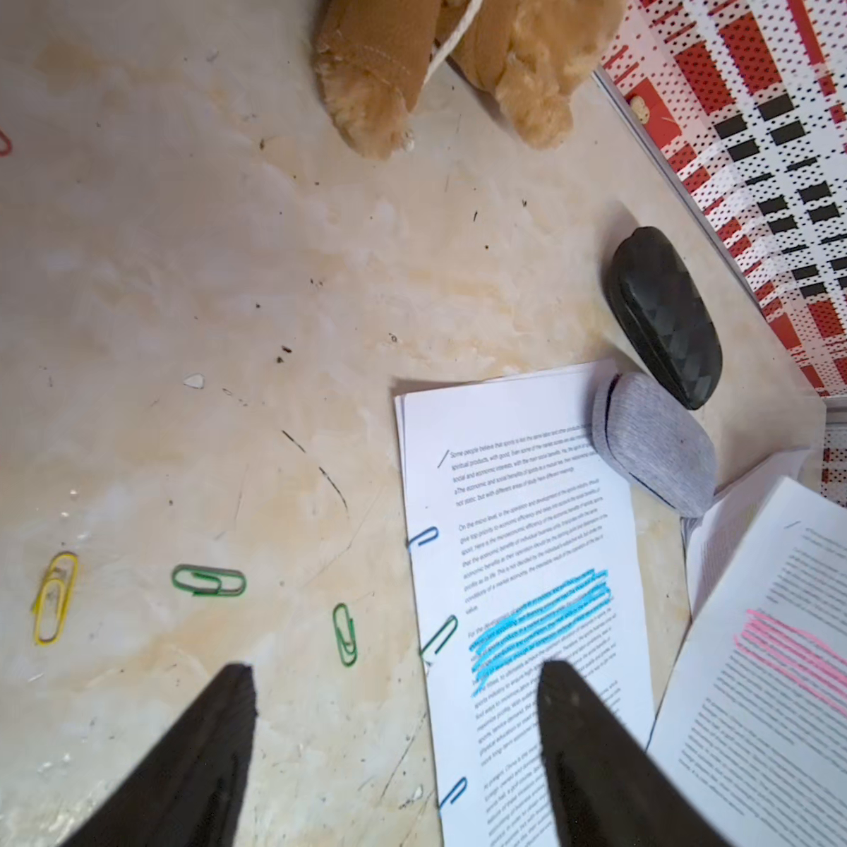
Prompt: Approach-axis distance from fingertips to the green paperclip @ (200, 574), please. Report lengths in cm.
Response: approx. 7.9 cm

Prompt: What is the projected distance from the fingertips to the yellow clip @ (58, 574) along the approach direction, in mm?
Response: approx. 61 mm

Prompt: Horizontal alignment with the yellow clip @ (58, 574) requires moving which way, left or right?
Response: left

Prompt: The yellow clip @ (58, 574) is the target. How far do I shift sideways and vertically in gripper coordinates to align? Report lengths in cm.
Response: left by 11.5 cm, then down by 3.0 cm

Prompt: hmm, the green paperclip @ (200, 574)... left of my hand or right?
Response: left

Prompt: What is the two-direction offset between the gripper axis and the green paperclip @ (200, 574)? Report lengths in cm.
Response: left by 7.7 cm, then down by 4.8 cm

